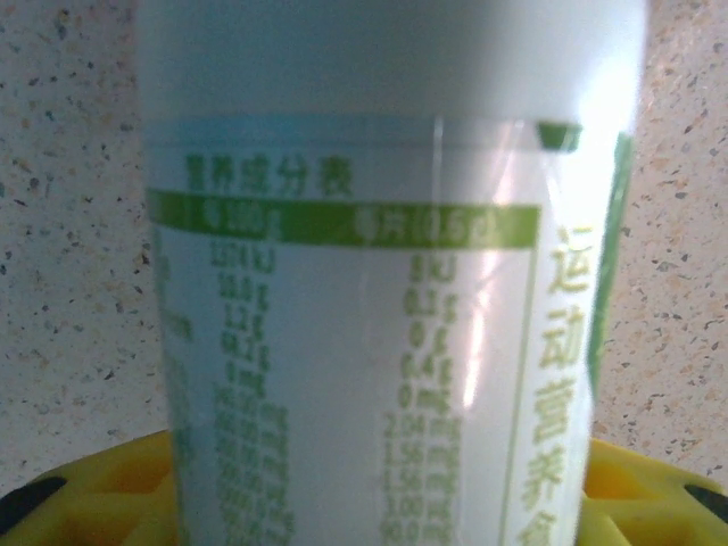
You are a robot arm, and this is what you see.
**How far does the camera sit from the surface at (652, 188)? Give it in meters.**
0.120 meters

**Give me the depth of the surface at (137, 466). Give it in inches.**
2.6 inches

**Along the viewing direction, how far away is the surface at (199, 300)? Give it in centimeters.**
4.4 centimeters

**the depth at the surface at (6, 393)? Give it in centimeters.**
13.1 centimeters

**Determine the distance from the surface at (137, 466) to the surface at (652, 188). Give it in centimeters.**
13.6 centimeters

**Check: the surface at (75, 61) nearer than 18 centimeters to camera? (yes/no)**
Yes

